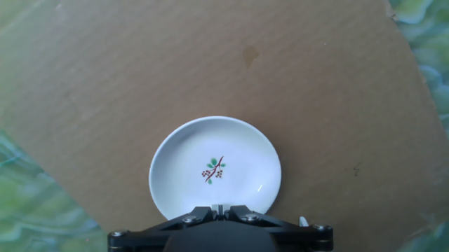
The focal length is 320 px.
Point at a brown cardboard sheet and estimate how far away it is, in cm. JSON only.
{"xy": [121, 68], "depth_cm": 23.0}
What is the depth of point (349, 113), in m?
0.257
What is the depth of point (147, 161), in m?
0.257
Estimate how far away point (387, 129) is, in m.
0.266
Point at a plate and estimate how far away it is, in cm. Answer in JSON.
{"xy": [215, 167], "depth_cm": 23.8}
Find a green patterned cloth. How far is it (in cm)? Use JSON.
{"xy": [47, 225], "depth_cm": 27.4}
